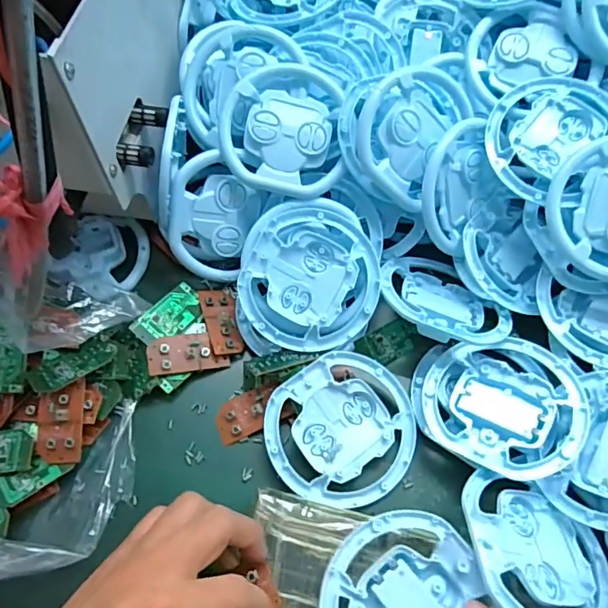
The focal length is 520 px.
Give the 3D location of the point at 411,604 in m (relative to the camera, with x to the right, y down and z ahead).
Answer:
(0.061, 0.171, 0.297)

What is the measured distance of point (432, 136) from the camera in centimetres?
39.7

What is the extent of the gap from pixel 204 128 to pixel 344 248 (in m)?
0.152

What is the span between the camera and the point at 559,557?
32.1 centimetres

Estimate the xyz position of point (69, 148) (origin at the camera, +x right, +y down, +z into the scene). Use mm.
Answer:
(-152, -101, 338)

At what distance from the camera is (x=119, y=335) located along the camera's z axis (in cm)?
40.5

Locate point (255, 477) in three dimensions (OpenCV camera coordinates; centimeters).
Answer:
(-3.4, 12.2, 36.6)

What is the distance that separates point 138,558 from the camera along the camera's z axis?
0.878ft

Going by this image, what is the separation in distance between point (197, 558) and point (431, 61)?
1.326 ft

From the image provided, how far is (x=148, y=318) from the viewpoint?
15.70 inches

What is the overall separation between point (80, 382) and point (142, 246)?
5.33 inches

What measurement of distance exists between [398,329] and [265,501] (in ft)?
0.538

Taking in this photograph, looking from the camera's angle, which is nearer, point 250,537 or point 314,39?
point 250,537

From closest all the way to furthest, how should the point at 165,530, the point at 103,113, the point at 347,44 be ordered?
the point at 165,530
the point at 103,113
the point at 347,44

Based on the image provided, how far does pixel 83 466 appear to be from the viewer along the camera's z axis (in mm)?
366

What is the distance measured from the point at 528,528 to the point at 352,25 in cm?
39.7

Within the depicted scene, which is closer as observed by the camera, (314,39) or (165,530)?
(165,530)

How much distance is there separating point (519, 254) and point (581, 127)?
4.11 inches

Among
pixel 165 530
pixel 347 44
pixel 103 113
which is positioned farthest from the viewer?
pixel 347 44

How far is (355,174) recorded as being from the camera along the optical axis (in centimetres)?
40.0

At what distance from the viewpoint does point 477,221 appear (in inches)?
16.57

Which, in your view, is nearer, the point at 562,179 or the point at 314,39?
the point at 562,179

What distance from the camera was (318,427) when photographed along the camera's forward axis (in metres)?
0.371
